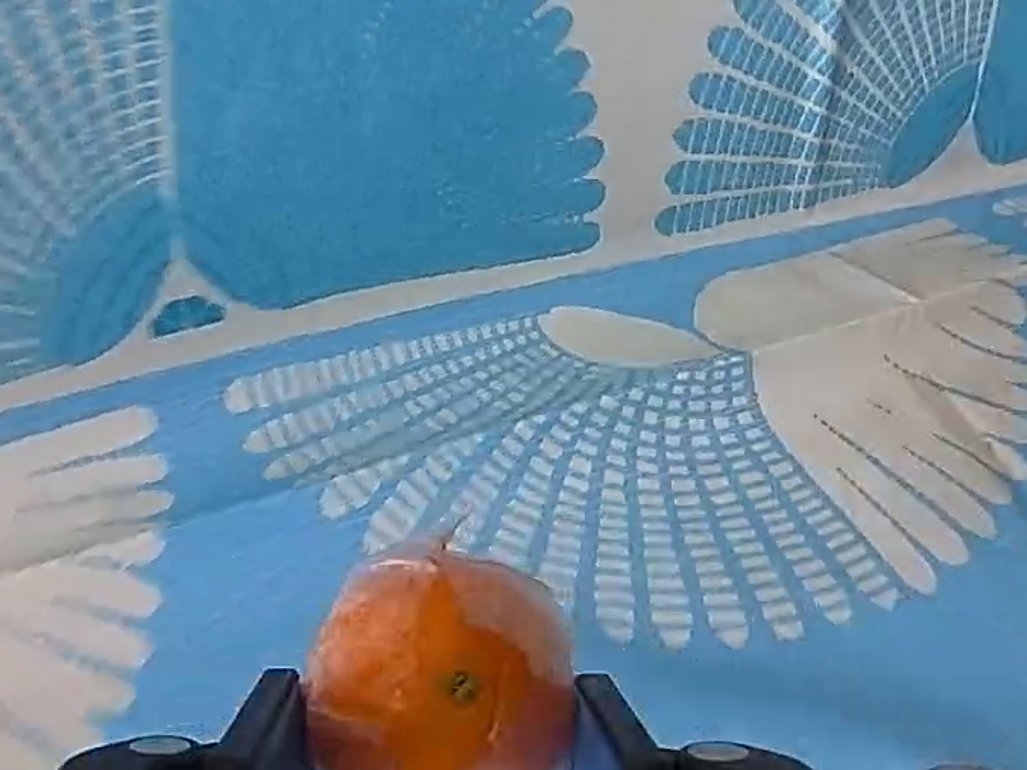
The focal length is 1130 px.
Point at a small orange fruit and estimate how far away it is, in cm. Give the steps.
Pixel: (439, 661)
Edge pixels: (306, 691), (572, 681)
Apparent span = √((572 - 306)² + (691 - 681)²) = 266 px
Real span ≈ 3.3 cm
Distance from the camera = focal length × real span / apparent span = 1130 × 3.3 / 266 = 14.0 cm
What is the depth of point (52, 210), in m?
0.287
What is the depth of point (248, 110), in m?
0.295
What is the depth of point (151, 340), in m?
0.321
